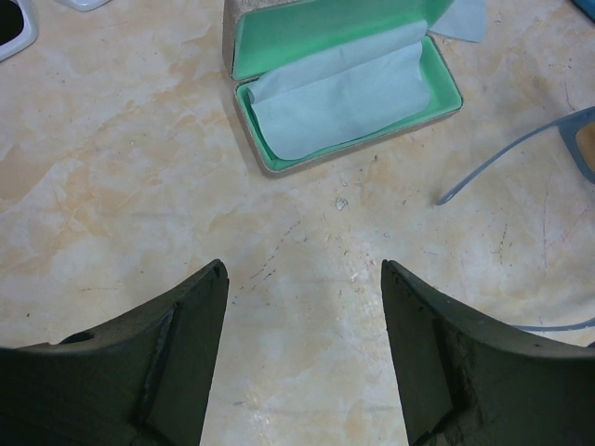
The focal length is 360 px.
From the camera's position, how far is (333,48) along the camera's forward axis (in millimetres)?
237

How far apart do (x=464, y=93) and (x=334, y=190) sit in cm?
14.1

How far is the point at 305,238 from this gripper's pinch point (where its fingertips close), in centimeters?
9.3

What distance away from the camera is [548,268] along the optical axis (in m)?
0.279

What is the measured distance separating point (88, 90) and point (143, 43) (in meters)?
0.048

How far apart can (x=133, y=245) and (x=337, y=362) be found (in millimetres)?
147

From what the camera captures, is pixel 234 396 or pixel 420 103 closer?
pixel 234 396

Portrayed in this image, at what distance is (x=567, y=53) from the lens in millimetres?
322

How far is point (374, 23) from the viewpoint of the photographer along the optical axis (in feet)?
0.772

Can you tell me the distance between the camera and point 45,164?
21.5cm

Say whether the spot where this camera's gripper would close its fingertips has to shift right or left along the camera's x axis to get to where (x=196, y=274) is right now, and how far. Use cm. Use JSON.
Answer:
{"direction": "left", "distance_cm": 3.8}

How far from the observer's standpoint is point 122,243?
21.7 centimetres

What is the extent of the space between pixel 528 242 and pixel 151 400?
0.290 metres

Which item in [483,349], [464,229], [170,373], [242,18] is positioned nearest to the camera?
[483,349]

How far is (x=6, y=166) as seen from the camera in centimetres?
21.0

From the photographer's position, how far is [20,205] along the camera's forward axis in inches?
8.20

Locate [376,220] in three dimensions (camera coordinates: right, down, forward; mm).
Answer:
(52, -2, 255)

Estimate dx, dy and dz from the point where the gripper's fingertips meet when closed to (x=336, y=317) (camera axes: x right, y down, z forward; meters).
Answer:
(0.021, 0.042, 0.088)

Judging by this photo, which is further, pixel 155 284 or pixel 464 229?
pixel 464 229

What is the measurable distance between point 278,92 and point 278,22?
0.052 m

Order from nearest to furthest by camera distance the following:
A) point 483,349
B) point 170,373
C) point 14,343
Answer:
point 483,349 → point 170,373 → point 14,343

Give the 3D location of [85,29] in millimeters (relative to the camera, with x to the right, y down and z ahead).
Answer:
(-141, -127, 234)

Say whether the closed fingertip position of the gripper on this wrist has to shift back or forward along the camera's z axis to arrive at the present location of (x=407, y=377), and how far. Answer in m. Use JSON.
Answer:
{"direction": "back", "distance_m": 0.038}

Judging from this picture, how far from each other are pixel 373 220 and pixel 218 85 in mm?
141

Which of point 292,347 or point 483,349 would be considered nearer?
point 483,349

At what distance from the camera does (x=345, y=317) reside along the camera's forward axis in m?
0.238

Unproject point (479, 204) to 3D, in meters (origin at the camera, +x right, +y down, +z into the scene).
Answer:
(0.135, -0.014, 0.275)
